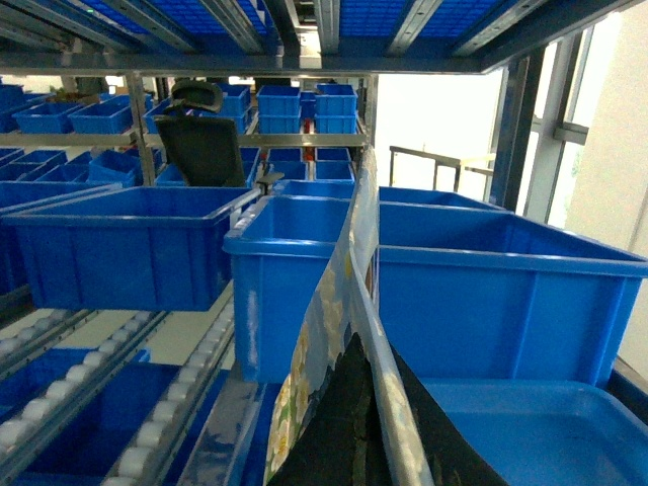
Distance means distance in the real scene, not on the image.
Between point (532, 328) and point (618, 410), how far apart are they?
0.11m

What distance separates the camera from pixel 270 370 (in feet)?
1.40

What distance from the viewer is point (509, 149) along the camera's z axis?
2.846 ft

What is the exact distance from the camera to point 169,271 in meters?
0.67

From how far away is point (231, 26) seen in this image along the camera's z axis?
0.74 m

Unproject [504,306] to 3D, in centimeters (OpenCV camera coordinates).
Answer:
(17.7, 5.8, 41.5)

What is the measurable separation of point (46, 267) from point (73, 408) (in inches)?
11.26

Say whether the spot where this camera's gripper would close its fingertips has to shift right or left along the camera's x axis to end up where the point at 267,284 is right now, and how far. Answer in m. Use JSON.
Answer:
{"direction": "left", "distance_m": 0.072}

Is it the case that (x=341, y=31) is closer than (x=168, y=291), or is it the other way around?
(x=168, y=291)

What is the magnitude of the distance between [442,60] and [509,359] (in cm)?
73.8

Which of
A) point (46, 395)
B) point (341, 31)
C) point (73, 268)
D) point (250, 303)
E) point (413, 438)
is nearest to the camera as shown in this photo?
point (413, 438)

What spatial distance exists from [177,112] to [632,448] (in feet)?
6.38

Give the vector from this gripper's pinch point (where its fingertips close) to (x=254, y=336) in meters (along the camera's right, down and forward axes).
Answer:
(-0.088, 0.065, 0.311)

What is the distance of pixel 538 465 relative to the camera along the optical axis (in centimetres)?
37.4

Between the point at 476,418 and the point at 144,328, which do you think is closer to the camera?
the point at 476,418

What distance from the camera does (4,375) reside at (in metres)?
0.57

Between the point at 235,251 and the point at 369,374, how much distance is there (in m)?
0.32

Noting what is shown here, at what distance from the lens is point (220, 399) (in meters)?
0.43

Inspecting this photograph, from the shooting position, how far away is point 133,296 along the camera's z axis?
0.68 meters

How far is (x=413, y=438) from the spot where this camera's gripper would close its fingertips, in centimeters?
3.8

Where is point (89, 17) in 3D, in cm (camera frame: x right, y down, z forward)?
(-44.6, -42.8, 74.4)

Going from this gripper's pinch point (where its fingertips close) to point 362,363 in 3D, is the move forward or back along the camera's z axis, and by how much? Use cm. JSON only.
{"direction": "back", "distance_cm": 2.2}

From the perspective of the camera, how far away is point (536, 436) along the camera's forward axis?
0.41 meters

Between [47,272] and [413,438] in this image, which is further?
[47,272]

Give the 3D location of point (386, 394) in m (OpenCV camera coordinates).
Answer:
(0.010, 0.026, 0.072)

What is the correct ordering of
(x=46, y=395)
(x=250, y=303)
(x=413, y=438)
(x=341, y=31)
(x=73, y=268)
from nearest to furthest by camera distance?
(x=413, y=438), (x=250, y=303), (x=46, y=395), (x=73, y=268), (x=341, y=31)

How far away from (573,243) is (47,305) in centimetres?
83.9
